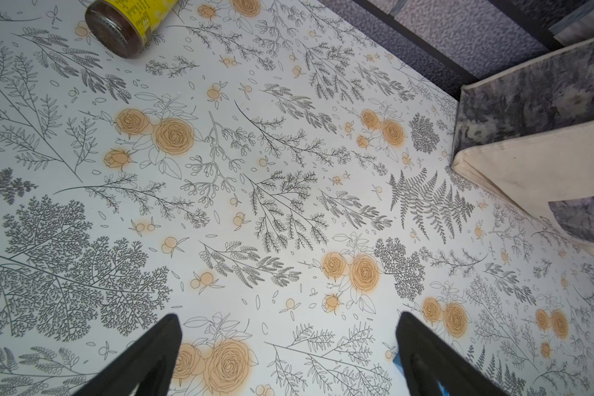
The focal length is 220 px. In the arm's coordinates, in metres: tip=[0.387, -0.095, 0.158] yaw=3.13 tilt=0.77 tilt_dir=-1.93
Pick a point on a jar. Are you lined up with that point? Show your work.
Jar: at (126, 24)
Where the gripper would land, going straight down: (240, 284)
Error right in the image ≈ -0.121 m
Error up in the image ≈ 0.221 m
Image right, in the arm's axes = (cos(yaw), sin(yaw)) = (cos(3.13), sin(3.13)) = (-1.000, 0.012)
Image up, in the arm's axes = (-sin(yaw), cos(yaw)) = (-0.012, -1.000)
Move = error right × image right + error up × image up = -0.121 × (-1.000, 0.012) + 0.221 × (-0.012, -1.000) = (0.118, -0.222) m
Goal = tip + move = (0.387, -0.095) + (0.118, -0.222) = (0.505, -0.317) m
Distance to move = √(0.118² + (-0.222)²) = 0.251 m
Lined up (within 0.02 m)? 0.251 ≥ 0.02, so no
